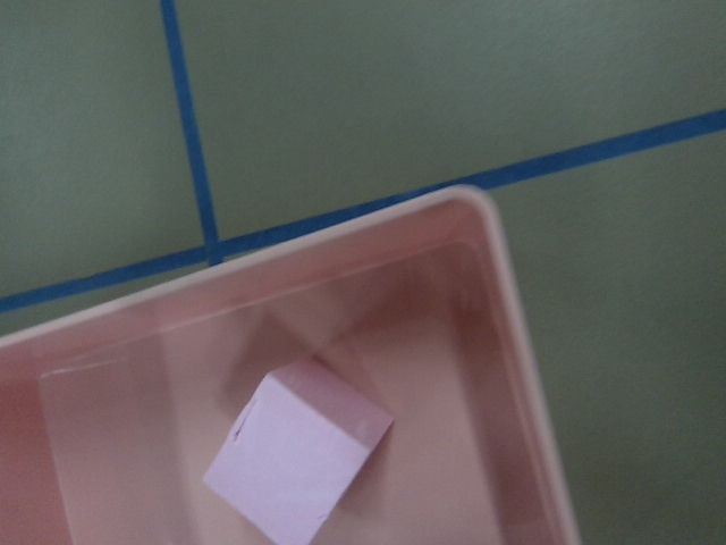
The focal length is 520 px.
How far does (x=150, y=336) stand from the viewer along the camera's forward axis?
0.336 m

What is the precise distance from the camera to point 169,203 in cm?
33.4

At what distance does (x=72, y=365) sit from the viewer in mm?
350

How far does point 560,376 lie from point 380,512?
0.420 feet

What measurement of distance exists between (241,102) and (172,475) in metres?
0.238

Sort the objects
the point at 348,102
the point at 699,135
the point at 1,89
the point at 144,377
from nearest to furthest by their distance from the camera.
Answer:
the point at 699,135
the point at 348,102
the point at 144,377
the point at 1,89

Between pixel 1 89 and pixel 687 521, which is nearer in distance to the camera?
pixel 687 521

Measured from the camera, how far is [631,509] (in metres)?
0.271

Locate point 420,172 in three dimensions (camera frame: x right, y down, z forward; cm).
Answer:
(3.2, -5.6, 29.7)

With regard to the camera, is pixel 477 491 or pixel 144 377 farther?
pixel 144 377

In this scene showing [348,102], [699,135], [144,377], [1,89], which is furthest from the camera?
[1,89]

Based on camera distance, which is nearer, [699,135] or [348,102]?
[699,135]

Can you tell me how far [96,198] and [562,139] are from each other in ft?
0.957

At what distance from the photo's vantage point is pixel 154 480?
33.5 centimetres

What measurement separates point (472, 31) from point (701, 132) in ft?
0.425

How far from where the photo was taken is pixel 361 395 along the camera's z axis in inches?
11.86

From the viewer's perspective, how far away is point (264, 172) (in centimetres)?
31.9

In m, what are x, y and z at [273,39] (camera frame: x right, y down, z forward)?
(-0.054, -0.140, 0.317)

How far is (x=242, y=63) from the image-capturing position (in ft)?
1.057

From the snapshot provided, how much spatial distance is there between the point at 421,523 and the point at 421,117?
9.03 inches

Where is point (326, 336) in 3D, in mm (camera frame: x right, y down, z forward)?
(-22, 39, 308)

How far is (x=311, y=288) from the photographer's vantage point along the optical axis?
0.311m

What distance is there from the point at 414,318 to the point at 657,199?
0.140 metres
